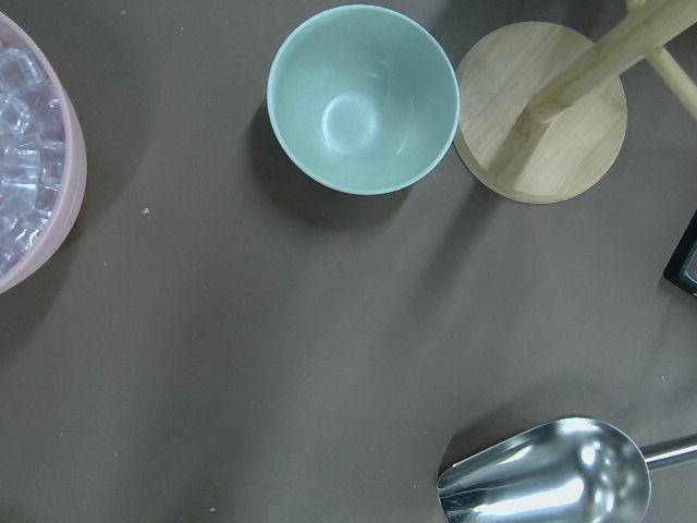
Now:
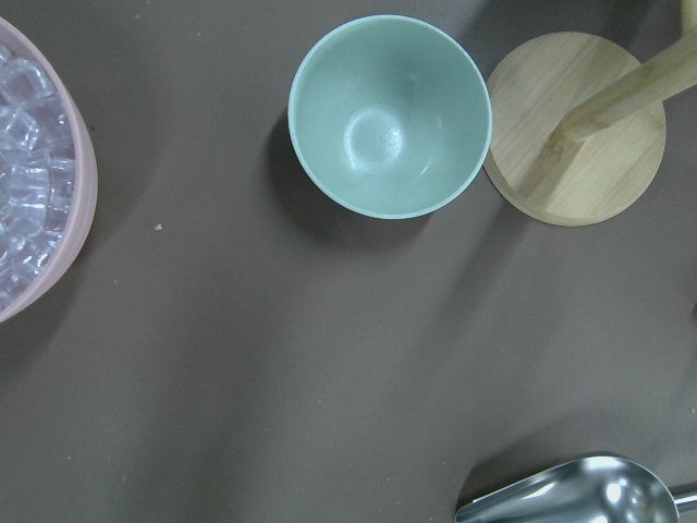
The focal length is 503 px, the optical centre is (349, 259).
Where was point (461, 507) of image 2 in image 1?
[443, 472]
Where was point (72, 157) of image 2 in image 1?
[62, 139]
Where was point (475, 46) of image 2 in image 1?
[445, 35]
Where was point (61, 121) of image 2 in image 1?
[52, 105]
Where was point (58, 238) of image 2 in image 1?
[49, 215]
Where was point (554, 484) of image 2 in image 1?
[531, 447]
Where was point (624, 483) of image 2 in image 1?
[598, 446]
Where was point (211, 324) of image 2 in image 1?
[198, 302]
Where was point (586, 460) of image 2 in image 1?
[561, 422]
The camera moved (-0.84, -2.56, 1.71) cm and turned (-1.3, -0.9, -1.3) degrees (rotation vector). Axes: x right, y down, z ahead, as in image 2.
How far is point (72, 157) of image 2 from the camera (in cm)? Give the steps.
In image 1: (62, 139)
Lens distortion: small
Corrected for the turn = (62, 139) rotated by (1.3, 0.9, 1.3) degrees = (74, 122)
Shift in y = 122 - 157 = -35 px
Pixels from centre = 122 - 259 = -137 px
Depth = (focal length * move down - pixels from centre * move ahead) / shift = (503 * (-2.56) - (-137) * 1.71) / (-35) = (-1287.68 - (-234.27)) / (-35) = -1053.41 / (-35) = 30.1 cm
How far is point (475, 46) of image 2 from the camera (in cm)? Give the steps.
In image 1: (445, 35)
Lens distortion: small
Corrected for the turn = (445, 35) rotated by (1.3, 0.9, 1.3) degrees = (460, 23)
Shift in y = 23 - 46 = -23 px
Pixels from centre = 23 - 259 = -236 px
Depth = (focal length * move down - pixels from centre * move ahead) / shift = (503 * (-2.56) - (-236) * 1.71) / (-23) = (-1287.68 - (-403.56)) / (-23) = -884.12 / (-23) = 38.4 cm
